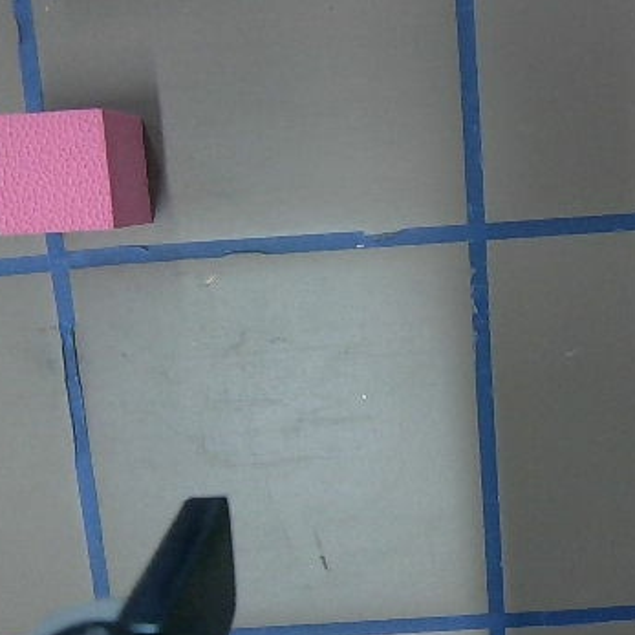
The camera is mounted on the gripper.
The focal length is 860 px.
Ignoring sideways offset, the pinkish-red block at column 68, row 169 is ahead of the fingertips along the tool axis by 27.2 cm.
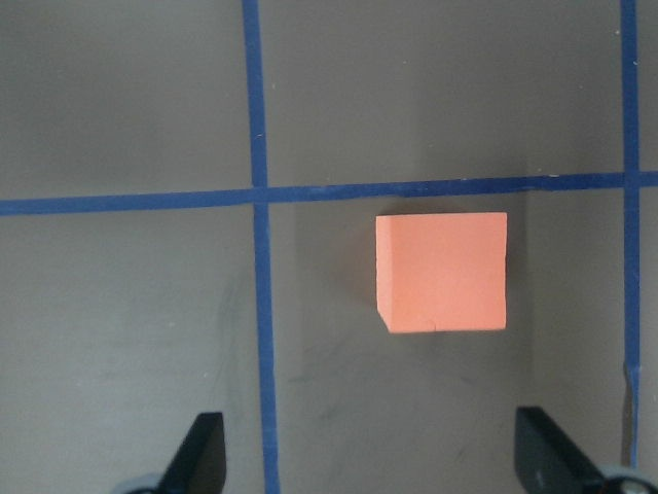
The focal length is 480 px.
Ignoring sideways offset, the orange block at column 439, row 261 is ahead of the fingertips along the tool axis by 8.7 cm.
